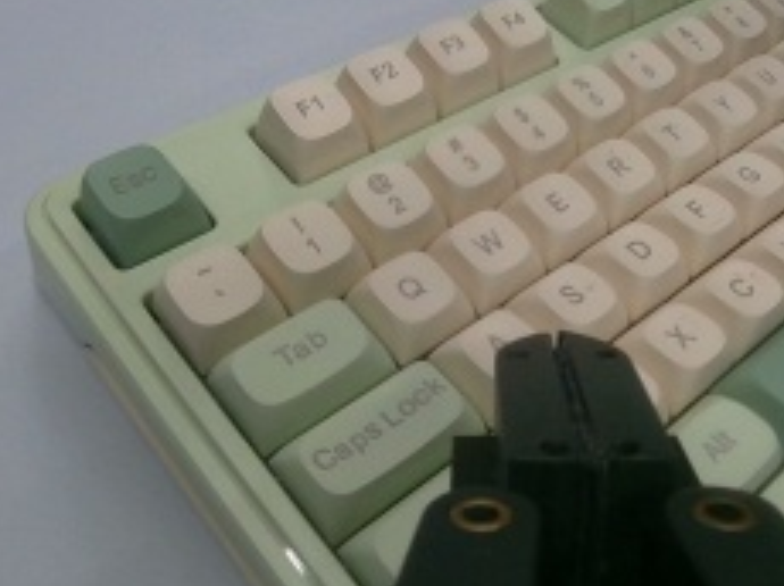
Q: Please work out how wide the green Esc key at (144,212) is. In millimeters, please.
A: 19 mm
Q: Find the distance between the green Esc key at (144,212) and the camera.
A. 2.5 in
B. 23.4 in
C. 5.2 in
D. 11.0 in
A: C
